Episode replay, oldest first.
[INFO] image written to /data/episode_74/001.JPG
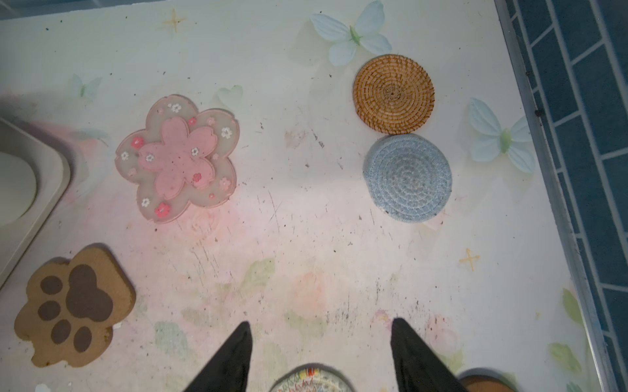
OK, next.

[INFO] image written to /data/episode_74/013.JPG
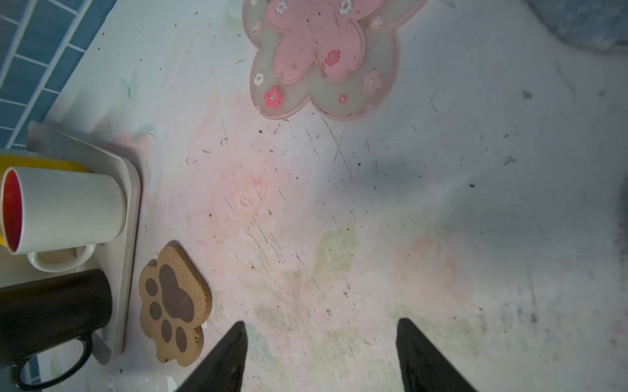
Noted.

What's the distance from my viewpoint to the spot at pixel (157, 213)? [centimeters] 26.9 cm.
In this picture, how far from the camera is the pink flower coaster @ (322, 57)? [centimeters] 16.9 cm.
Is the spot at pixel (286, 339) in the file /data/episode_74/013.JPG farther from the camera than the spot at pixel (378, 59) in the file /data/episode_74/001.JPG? Nope.
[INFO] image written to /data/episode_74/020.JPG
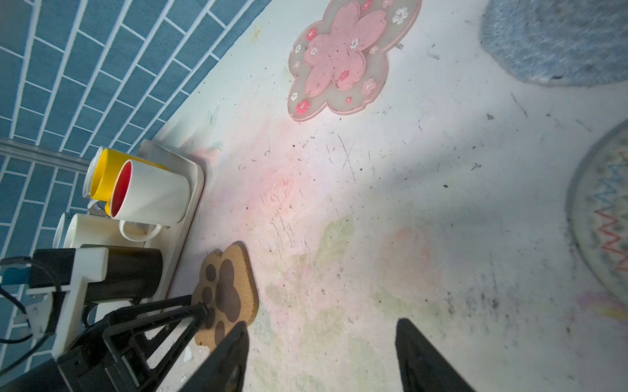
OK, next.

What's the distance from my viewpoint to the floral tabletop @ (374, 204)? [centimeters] 18.1 cm.
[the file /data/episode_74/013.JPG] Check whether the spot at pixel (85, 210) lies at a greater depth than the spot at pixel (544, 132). Yep.
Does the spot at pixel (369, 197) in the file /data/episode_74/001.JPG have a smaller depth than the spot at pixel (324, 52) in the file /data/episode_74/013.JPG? Nope.
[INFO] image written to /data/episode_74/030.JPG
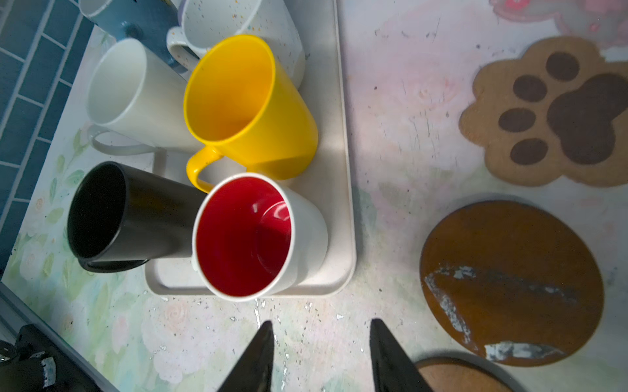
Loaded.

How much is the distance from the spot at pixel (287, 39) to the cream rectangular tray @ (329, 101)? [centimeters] 7.1 cm.
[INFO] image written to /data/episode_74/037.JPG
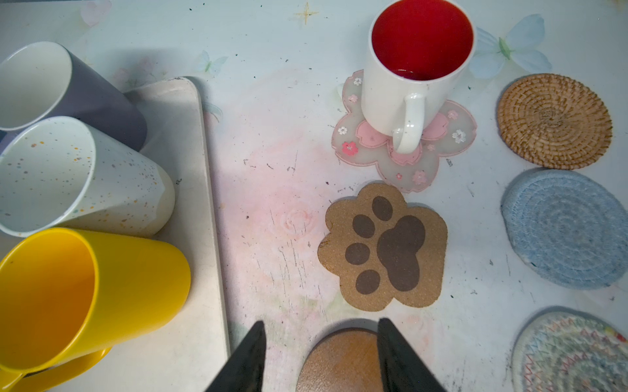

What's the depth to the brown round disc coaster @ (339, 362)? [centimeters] 19.6 cm.
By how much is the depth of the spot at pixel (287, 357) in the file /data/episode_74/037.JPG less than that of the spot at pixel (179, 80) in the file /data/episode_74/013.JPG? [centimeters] 3.8 cm.
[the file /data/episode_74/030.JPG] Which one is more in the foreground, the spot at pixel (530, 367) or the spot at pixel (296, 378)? The spot at pixel (530, 367).
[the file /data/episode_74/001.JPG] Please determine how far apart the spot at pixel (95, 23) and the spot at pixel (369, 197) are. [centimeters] 45.9 cm.
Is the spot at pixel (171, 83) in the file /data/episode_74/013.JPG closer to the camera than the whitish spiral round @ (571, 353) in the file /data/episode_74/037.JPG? Nope.
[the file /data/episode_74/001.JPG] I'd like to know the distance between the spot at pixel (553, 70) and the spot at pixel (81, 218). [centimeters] 67.0 cm.
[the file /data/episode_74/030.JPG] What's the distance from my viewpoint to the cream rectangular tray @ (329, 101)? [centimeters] 25.0 cm.
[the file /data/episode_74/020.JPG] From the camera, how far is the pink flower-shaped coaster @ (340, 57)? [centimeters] 23.7 cm.
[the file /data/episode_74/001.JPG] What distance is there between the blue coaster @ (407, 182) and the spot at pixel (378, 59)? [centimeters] 16.9 cm.
